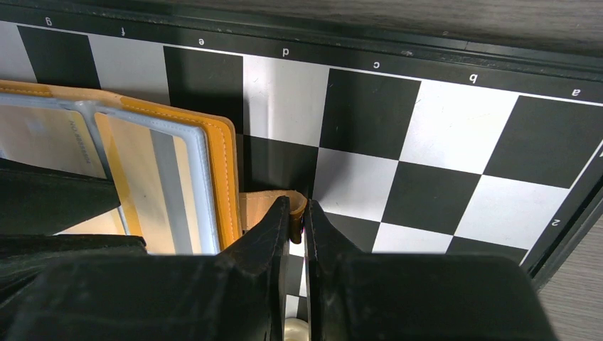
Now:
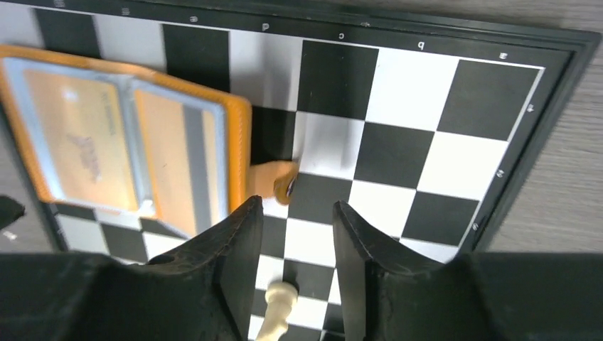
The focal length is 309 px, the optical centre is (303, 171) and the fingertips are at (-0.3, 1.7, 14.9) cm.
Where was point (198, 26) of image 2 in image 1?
[206, 50]
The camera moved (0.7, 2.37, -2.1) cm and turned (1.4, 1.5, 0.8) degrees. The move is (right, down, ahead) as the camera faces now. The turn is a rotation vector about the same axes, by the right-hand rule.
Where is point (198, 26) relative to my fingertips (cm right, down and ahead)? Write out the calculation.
Match in image 1: (206, 50)
Lens distortion: small
With the camera's turn undone = (206, 50) rotated by (-1.4, -1.5, -0.8) degrees = (196, 59)
Shift in y = 59 - 26 = 33 px
Pixels from centre = 59 - 171 = -112 px
Depth = (focal length * move down - pixels from centre * move ahead) / shift = (309 * 2.37 - (-112) * (-2.1)) / 33 = (732.33 - 235.2) / 33 = 497.13 / 33 = 15.1 cm
Right of the camera = (x - centre x) * depth / focal length = (198 - 303) * 15.1 / 309 = -5.1 cm
Down from the camera = (y - centre y) * depth / focal length = (26 - 171) * 15.1 / 309 = -7.1 cm
From the fingertips = (right, down, depth) - fingertips = (-5.1, -7.1, 15.1) - (-0.3, 1.7, 14.9) = (-4.8, -8.8, 0.2) cm
Between the fingers? no
